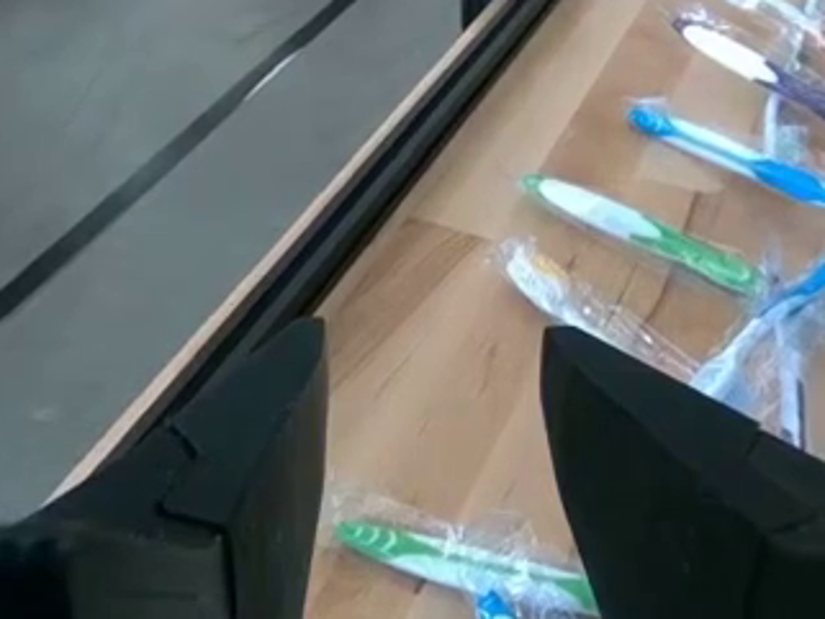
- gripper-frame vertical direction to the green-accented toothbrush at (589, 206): down
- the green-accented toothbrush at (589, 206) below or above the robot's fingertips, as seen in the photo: above
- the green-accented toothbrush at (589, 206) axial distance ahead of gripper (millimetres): 260
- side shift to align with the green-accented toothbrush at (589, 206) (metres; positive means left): -0.093
